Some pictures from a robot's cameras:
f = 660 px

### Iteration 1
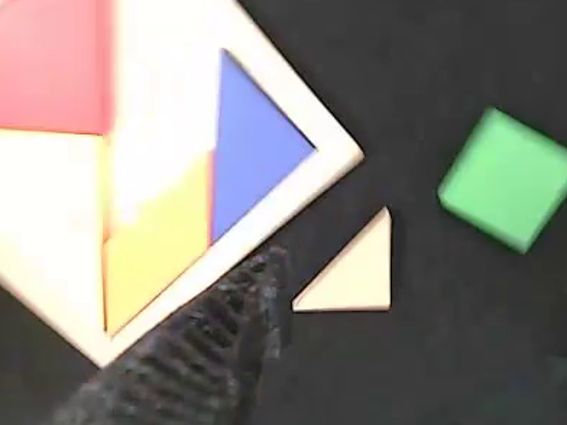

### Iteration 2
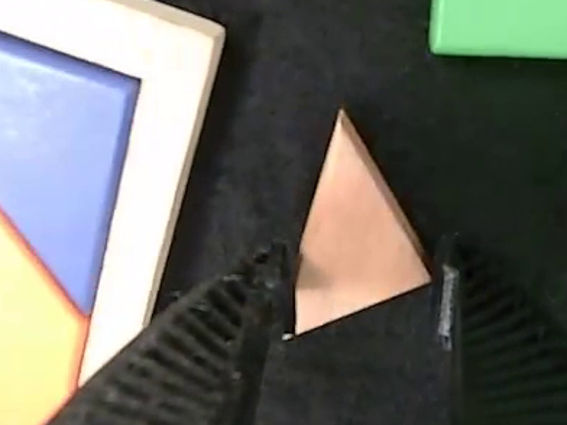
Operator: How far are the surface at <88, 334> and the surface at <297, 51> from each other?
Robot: approx 6.8 centimetres
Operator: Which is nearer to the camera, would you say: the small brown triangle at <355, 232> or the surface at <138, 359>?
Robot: That's the surface at <138, 359>.
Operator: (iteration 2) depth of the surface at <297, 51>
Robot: Somewhere near 11.1 centimetres.
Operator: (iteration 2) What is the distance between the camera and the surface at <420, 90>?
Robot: Estimated at 11.2 centimetres.
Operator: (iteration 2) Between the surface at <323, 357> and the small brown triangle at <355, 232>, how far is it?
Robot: That's roughly 3.4 centimetres.
